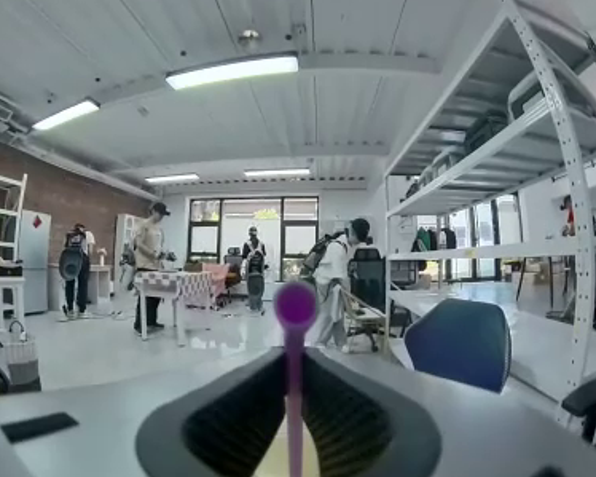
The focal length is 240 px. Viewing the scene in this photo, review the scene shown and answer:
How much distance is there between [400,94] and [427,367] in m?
2.95

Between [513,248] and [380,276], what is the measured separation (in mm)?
2620

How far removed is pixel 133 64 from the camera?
1.89m

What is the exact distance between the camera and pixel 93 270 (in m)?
3.77

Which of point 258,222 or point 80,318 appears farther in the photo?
point 258,222

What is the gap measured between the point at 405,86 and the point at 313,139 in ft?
5.66

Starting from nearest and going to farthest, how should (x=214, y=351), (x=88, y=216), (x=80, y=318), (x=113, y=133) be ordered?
(x=214, y=351)
(x=80, y=318)
(x=113, y=133)
(x=88, y=216)

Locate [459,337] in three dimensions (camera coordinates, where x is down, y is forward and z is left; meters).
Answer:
(0.385, 0.799, -0.624)

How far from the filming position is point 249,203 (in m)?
4.54

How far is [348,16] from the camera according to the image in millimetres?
1553

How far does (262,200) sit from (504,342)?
14.102 ft

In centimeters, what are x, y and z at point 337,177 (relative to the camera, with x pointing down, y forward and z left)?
(-120.2, 466.2, -77.9)

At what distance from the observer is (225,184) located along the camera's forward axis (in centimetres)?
458.9

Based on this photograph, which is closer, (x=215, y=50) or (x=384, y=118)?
(x=215, y=50)

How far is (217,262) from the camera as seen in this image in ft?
14.74

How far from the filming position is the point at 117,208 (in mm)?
4678

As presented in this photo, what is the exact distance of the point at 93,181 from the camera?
4.12 meters
